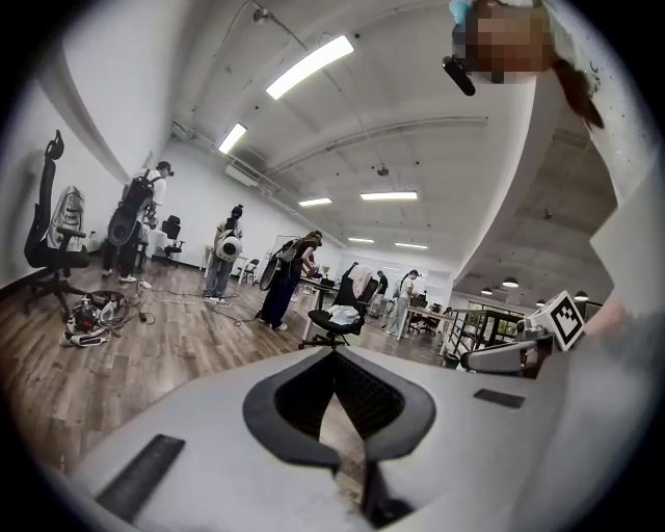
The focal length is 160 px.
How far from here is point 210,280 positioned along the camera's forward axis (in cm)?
224.7

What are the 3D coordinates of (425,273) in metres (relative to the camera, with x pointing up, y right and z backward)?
(-0.329, 3.523, -5.500)

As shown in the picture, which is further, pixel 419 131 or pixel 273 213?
pixel 273 213

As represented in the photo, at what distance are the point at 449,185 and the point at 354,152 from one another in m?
2.396

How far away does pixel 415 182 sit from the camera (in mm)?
3442

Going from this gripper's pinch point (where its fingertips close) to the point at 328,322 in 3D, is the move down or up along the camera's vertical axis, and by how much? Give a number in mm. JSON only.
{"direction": "down", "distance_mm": 544}

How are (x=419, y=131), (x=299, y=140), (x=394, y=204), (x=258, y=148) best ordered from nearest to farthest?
(x=419, y=131), (x=299, y=140), (x=258, y=148), (x=394, y=204)

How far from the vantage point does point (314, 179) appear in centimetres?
459.8

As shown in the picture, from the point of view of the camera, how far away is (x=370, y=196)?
132.12 inches

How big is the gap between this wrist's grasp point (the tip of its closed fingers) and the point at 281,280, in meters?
2.096

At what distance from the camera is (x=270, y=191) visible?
4.681 m

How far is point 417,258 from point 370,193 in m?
3.698

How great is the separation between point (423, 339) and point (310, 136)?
549.0 cm

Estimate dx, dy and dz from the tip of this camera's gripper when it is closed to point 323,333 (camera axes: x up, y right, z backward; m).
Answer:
(-1.029, -0.162, -2.271)

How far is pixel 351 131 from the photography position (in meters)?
2.435

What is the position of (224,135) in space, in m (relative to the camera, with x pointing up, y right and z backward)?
(3.195, -2.663, -2.730)

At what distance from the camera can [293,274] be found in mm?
2093

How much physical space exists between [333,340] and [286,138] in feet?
13.518

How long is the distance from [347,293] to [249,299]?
7.092ft

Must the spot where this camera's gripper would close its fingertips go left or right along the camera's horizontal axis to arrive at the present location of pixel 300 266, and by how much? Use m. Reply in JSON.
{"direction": "left", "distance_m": 0.457}

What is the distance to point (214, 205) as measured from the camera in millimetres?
3887

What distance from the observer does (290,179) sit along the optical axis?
489.9cm

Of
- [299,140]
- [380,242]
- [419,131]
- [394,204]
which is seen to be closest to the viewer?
[419,131]

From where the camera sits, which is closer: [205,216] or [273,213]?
[205,216]

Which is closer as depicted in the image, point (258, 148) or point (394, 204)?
point (258, 148)

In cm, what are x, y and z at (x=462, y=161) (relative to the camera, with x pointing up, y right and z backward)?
(206.7, 257.6, -224.6)

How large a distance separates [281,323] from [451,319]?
3.260 m
